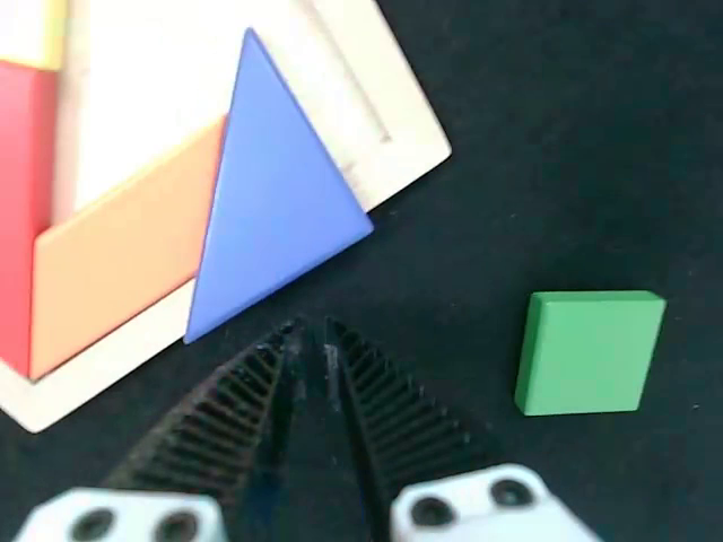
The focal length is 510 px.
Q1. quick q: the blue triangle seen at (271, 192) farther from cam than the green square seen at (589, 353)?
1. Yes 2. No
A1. 2.

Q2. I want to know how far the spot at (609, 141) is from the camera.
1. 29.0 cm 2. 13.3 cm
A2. 2.

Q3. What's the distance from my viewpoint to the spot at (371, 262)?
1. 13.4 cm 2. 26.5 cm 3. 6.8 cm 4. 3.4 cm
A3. 1.

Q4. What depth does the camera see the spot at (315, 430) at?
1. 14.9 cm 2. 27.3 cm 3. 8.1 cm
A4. 1.

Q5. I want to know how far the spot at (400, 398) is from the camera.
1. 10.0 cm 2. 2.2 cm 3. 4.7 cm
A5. 1.

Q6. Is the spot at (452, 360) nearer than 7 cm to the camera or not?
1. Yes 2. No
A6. 2.

